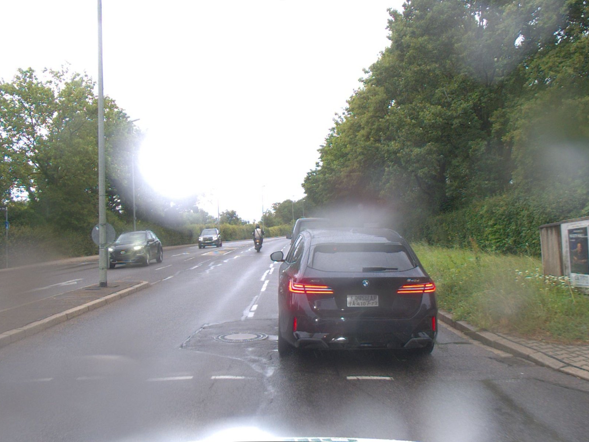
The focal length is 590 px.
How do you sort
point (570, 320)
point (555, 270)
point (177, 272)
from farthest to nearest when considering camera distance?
point (177, 272), point (555, 270), point (570, 320)

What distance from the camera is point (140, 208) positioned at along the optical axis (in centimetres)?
5212

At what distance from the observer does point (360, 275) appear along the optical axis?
6172 mm

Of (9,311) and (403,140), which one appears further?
(403,140)

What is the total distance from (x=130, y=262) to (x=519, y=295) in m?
20.4

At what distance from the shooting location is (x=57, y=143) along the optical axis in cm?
4300

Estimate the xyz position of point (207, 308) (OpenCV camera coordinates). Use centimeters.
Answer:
(-167, 160, 1145)

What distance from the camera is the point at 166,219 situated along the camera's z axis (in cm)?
6741

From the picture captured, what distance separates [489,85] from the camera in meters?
27.9

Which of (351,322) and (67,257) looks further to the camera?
(67,257)

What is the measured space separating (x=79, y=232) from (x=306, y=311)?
3723 centimetres

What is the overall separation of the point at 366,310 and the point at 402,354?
0.55 m

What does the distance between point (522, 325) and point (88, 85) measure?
127 feet

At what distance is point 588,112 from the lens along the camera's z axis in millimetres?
17758

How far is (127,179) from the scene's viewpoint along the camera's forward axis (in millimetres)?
50071

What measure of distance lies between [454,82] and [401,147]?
3.37 m

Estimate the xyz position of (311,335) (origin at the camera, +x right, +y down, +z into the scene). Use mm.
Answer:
(176, 1121, 6134)

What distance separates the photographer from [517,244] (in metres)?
21.0

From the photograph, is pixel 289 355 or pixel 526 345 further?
pixel 526 345

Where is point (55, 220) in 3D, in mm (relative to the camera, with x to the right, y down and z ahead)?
(-16036, -47, 39562)

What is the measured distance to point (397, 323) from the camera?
20.1ft

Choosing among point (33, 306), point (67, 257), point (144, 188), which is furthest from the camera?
point (144, 188)

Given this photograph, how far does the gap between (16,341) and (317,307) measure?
4793 mm
